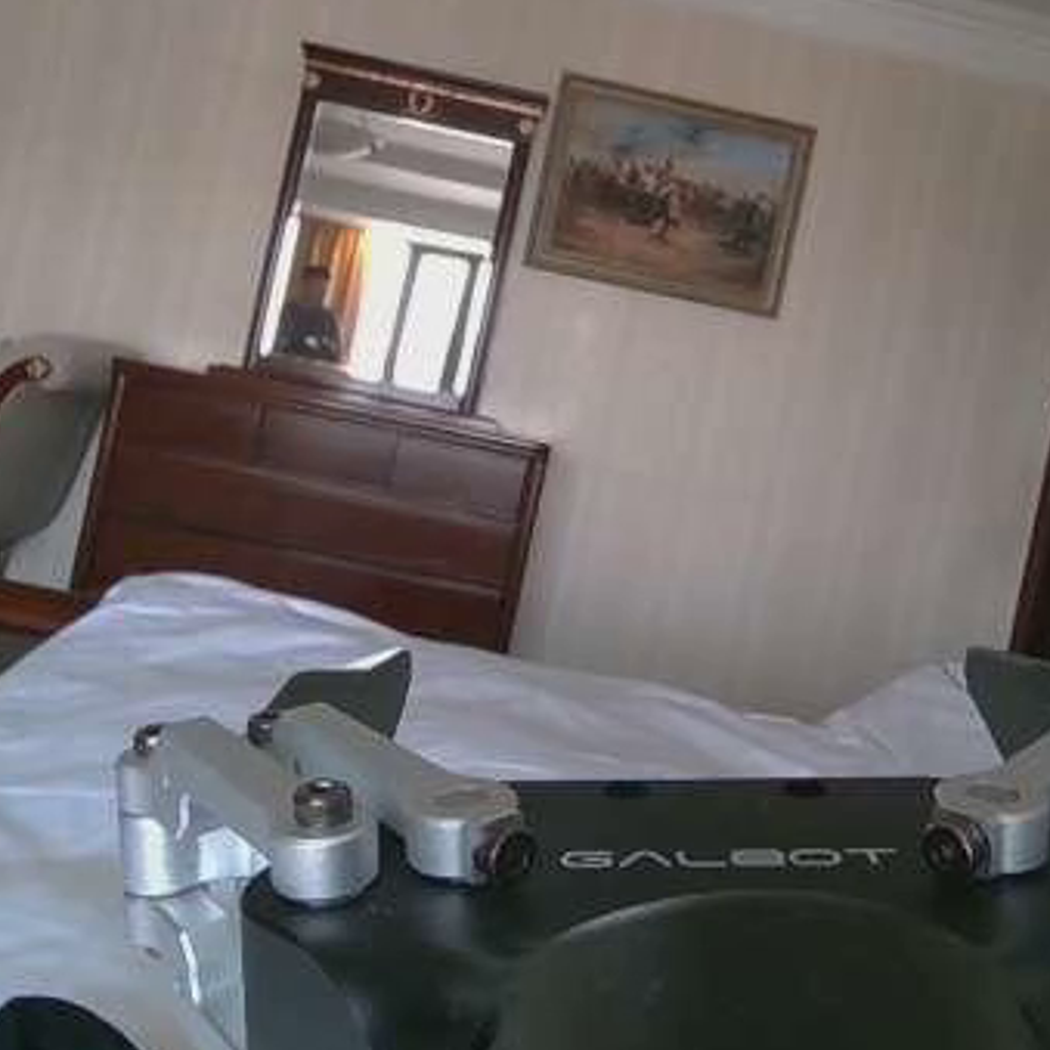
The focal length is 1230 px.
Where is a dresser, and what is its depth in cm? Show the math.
Location: (376, 509)
Endpoints: (96, 471), (531, 534)
Apparent size = √((531 - 96)² + (534 - 471)²) = 440 px
Actual size ≈ 110.6 cm
Distance from the camera = focal length × actual size / apparent size = 1230 × 110.6 / 440 = 309.2 cm
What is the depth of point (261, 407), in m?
3.095
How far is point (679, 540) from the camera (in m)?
3.638
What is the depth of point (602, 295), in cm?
362.4
